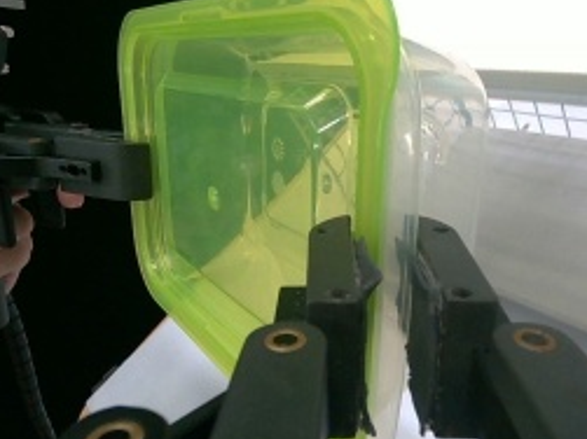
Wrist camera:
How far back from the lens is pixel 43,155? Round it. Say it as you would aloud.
twenty-one centimetres

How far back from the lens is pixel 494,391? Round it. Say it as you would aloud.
six centimetres

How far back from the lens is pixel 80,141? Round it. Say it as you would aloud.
twenty-one centimetres

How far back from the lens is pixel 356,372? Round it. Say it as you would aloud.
eight centimetres

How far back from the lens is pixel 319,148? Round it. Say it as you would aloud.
seventeen centimetres

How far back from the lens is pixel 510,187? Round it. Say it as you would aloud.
forty-one centimetres

